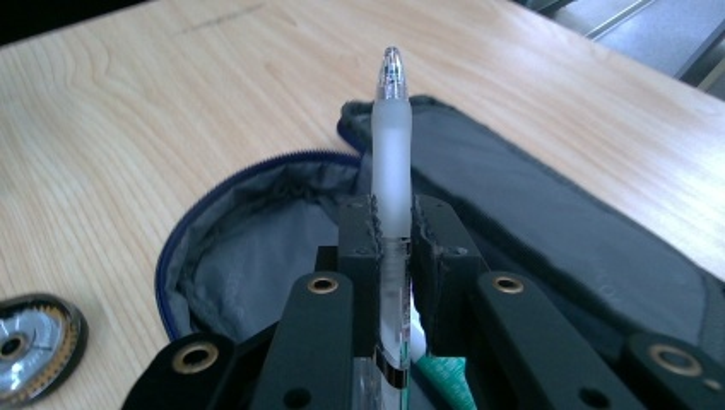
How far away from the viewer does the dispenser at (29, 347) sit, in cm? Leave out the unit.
16.0
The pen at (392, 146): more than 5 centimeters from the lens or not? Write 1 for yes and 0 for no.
1
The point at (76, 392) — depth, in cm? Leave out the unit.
16.3
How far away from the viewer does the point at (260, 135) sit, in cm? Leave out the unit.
25.6
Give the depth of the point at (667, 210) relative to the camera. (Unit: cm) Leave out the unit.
22.4
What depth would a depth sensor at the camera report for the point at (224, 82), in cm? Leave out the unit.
29.1
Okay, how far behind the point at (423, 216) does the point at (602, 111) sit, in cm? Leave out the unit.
18.1
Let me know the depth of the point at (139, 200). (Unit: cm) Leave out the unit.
22.4
